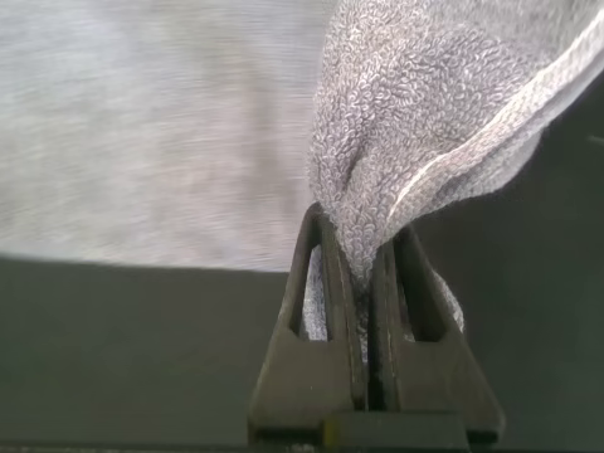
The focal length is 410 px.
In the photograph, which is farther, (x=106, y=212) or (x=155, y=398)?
(x=155, y=398)

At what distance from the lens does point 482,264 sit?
0.723ft

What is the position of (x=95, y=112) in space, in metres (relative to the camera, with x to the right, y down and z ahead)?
(-0.095, -0.052, 0.192)

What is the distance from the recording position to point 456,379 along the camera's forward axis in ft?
0.25

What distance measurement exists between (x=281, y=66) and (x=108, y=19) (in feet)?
0.26

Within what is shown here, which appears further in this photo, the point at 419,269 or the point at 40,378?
the point at 40,378

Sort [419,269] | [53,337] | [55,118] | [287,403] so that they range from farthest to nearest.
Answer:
[53,337], [55,118], [419,269], [287,403]

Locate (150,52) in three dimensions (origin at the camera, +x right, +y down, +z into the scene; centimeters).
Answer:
(-6.8, -7.9, 18.8)

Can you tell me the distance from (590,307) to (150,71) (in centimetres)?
26.7

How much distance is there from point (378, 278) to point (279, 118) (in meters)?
0.12

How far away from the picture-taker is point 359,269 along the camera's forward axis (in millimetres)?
112

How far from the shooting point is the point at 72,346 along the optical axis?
0.717ft

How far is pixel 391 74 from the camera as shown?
12.2cm

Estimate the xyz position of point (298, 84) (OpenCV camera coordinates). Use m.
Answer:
(-0.001, -0.067, 0.194)

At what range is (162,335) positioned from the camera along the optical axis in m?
0.22

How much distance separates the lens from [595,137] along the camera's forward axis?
213mm

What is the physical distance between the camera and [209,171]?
199 mm

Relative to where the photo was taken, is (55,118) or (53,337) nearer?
(55,118)

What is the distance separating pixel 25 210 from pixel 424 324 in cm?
19.4

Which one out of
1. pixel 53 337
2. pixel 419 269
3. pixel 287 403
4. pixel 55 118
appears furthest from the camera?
pixel 53 337

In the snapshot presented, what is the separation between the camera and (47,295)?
21.5 cm

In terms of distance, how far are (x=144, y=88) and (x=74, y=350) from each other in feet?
0.46

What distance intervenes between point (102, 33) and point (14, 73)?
0.142ft
